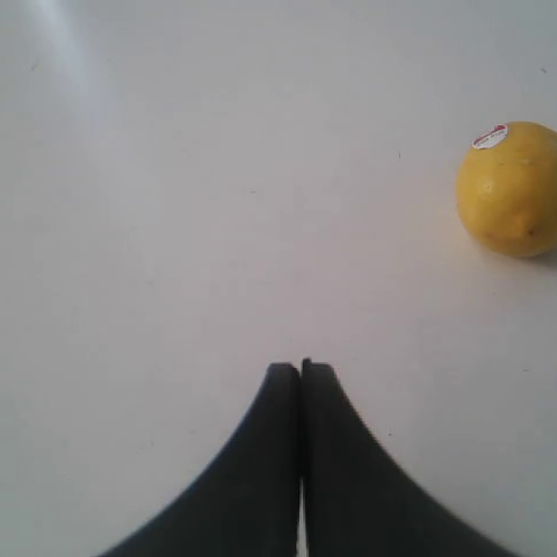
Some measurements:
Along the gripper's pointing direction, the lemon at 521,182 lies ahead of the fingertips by 12.9 centimetres.
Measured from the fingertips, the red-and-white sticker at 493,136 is 18.1 centimetres away.
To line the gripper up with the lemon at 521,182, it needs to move 9.2 centimetres to the right.
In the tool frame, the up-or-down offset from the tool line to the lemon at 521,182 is 1.6 centimetres up.
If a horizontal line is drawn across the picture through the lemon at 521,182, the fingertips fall below it.
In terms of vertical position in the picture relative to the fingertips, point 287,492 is further down.
